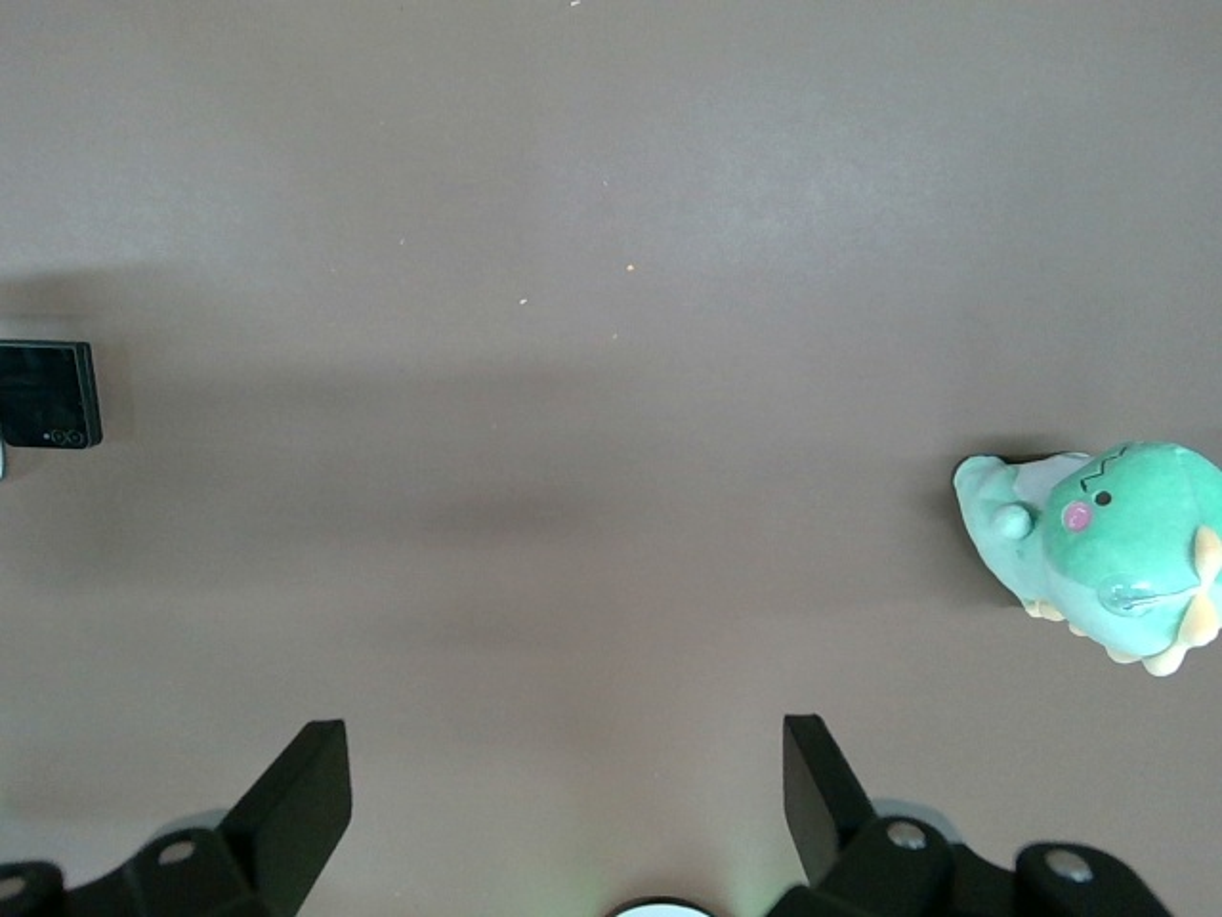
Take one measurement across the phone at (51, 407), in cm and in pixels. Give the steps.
True span ≈ 8.5 cm
Opposite edges: (51, 341), (51, 447)
Apparent span = 447 - 341 = 106 px
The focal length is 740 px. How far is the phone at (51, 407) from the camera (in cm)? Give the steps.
Depth = focal length × true span / apparent span = 740 × 8.5 / 106 = 59.3 cm
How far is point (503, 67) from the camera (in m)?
0.51
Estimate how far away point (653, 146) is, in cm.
51.9
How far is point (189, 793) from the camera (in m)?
0.67
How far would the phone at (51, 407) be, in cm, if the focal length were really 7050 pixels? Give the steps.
Depth = focal length × true span / apparent span = 7050 × 8.5 / 106 = 565.3 cm
